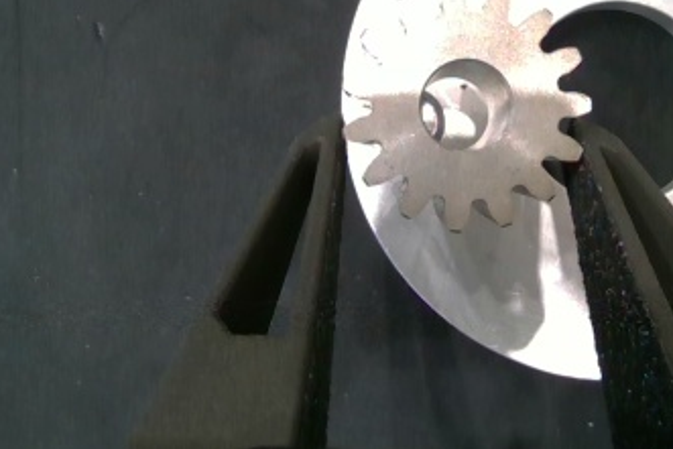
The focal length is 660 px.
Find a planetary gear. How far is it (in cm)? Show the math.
Position in the image: (472, 59)
Opposite edges: (369, 87), (559, 124)
Size in pixels = √((559 - 369)² + (124 - 87)²) = 194 px
Actual size ≈ 3.2 cm
Depth = focal length · actual size / size in pixels = 660 · 3.2 / 194 = 10.9 cm
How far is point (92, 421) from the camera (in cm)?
16.5
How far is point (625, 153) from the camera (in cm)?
10.8
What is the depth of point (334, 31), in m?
0.17
